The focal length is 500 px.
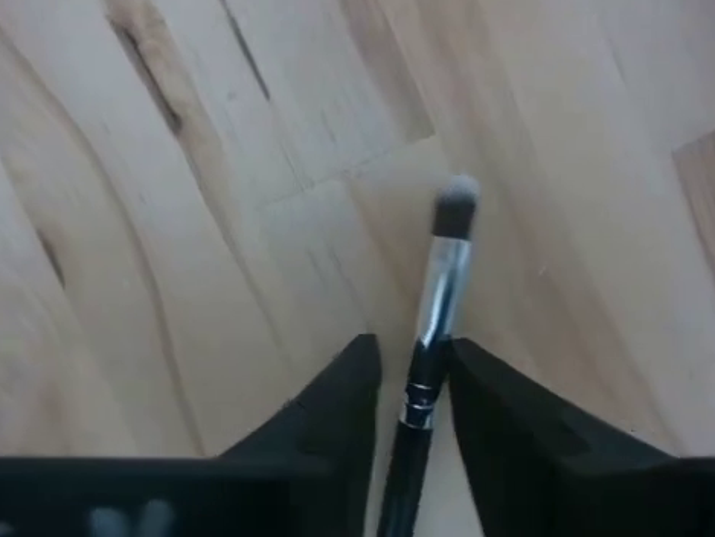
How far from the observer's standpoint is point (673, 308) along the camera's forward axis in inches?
4.12

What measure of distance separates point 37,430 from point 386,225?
0.273 ft

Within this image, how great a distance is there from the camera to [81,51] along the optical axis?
9.7 centimetres

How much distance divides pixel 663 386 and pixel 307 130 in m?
0.094

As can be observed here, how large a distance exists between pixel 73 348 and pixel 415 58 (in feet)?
0.298

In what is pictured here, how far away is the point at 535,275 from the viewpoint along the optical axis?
103mm

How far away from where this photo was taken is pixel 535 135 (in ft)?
0.332

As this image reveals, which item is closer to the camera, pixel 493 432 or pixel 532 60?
pixel 493 432

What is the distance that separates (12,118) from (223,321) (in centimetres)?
5.7

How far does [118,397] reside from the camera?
0.102 meters

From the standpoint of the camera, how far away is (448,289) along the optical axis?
101mm

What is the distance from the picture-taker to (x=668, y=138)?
0.102 m

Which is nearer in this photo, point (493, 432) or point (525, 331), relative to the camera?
point (493, 432)

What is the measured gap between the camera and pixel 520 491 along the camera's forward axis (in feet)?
0.219

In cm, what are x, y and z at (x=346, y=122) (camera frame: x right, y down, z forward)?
(-0.2, -2.9, 10.0)

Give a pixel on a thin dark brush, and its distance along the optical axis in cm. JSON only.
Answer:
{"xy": [435, 290], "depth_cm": 10.1}

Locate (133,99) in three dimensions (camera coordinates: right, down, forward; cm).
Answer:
(-4.4, -3.3, 9.8)
